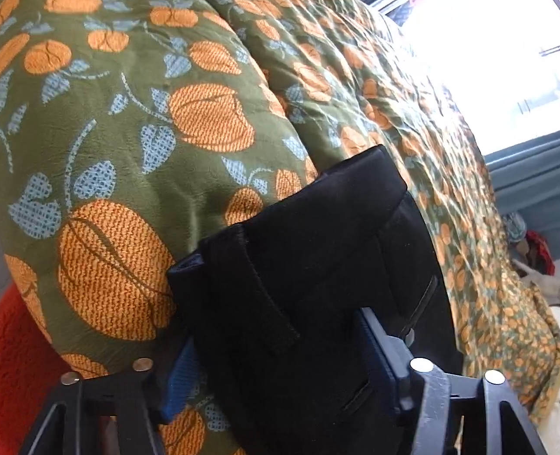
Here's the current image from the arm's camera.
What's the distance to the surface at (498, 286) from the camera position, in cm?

About 80.3 cm

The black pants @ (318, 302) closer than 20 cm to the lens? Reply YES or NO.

YES

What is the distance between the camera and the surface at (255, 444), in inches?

About 3.5 in

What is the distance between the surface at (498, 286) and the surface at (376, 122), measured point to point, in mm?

About 973 mm

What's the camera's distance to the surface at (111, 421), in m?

About 0.062 m

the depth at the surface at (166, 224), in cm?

About 9.4 cm

